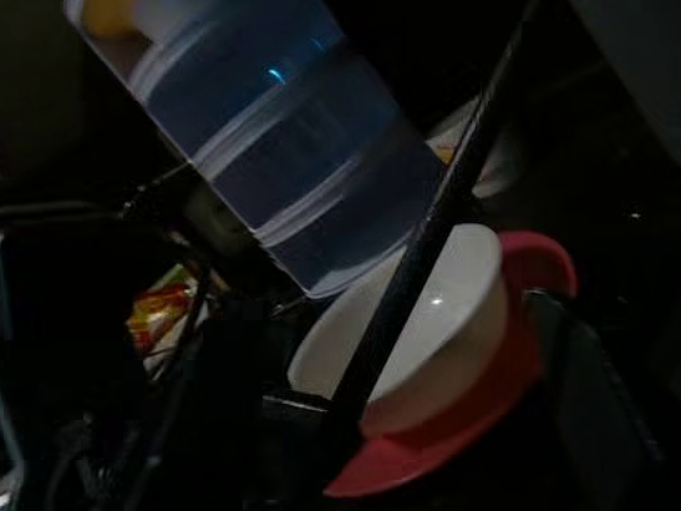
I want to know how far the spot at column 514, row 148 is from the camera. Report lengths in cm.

Approximately 49.7 centimeters.

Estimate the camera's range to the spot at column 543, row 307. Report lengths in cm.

The spot at column 543, row 307 sits about 9.9 centimeters away.

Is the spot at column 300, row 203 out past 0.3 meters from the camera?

Yes

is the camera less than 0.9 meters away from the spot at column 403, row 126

Yes

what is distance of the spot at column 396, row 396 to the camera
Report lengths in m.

Close to 0.240 meters.

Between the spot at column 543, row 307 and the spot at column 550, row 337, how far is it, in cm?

Just about 0.6 centimeters.

